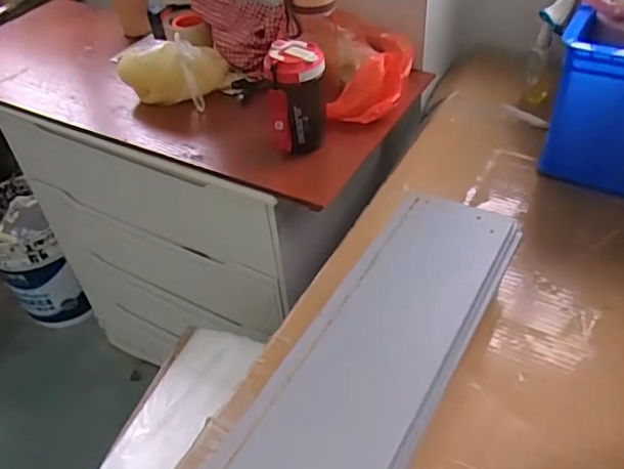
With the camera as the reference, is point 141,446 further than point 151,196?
No

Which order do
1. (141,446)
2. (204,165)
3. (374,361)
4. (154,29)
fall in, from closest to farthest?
1. (374,361)
2. (141,446)
3. (204,165)
4. (154,29)

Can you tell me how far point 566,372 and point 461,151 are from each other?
0.421 m

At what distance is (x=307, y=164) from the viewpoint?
0.930 metres

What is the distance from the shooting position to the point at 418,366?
2.025 feet

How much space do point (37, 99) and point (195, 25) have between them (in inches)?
13.37

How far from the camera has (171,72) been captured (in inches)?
39.71

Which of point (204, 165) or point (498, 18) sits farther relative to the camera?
point (498, 18)

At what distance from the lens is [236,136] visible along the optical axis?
105.8 centimetres

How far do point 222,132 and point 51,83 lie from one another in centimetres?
37.5

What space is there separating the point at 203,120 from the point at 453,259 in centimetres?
58.3

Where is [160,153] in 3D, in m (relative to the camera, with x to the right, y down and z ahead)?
(-0.249, -0.133, 0.963)

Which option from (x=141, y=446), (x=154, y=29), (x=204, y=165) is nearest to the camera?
(x=141, y=446)

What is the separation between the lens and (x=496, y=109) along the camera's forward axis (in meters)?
0.999

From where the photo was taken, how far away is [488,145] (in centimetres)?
97.1

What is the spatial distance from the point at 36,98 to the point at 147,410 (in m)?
0.651

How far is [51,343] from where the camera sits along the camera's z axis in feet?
5.668

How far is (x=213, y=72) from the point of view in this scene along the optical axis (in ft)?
3.462

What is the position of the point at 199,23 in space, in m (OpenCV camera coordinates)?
(-0.222, -0.420, 1.167)

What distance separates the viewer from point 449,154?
0.968 meters

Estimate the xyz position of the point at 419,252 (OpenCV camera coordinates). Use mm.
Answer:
(121, 20, 656)

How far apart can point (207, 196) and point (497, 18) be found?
0.675m

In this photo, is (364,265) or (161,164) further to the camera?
(161,164)
